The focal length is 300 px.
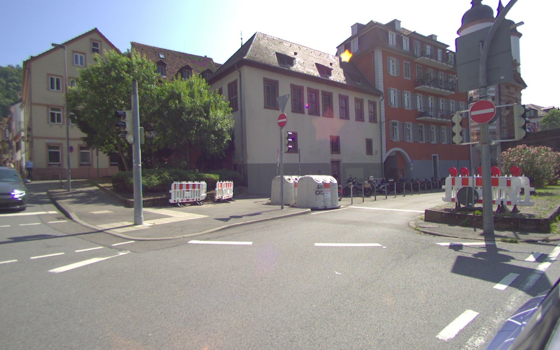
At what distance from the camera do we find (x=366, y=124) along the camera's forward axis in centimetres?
3154

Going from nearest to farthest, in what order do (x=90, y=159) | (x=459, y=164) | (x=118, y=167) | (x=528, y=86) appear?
(x=118, y=167) < (x=90, y=159) < (x=459, y=164) < (x=528, y=86)

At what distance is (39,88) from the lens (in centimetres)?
2596

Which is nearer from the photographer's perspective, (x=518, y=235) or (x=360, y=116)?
(x=518, y=235)

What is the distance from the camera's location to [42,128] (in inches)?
1029

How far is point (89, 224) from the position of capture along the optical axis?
8.60 meters

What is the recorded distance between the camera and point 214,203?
1513 centimetres

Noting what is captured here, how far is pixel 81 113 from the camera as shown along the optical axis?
1423cm

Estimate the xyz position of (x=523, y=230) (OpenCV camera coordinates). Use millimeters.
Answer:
(6482, 1418, 8143)

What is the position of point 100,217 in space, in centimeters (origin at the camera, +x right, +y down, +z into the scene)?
(-581, 131, 970)

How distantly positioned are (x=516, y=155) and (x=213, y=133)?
56.0 ft

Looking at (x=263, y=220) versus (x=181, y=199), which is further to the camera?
(x=181, y=199)

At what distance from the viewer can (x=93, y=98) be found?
14565mm

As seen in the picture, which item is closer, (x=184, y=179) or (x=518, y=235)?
(x=518, y=235)

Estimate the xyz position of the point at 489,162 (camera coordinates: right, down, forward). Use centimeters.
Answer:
(3153, -185, 4578)

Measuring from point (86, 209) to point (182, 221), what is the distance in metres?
4.24

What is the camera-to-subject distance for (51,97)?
1044 inches

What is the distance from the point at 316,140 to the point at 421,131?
18.2m

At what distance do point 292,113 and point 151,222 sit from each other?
17.8m

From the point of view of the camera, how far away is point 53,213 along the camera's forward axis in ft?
34.0

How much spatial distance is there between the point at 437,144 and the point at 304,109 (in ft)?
74.5

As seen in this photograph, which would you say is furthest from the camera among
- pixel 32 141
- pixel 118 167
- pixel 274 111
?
pixel 32 141

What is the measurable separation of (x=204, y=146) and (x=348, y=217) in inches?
406
